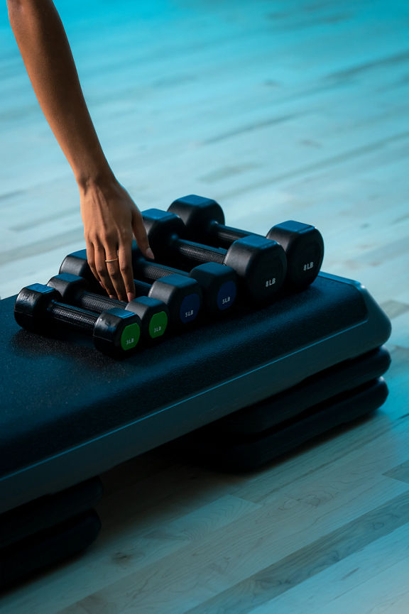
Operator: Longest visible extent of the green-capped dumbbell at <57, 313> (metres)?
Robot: Approx. 0.15 metres
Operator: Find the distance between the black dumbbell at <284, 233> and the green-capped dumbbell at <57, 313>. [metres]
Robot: Approx. 0.31 metres
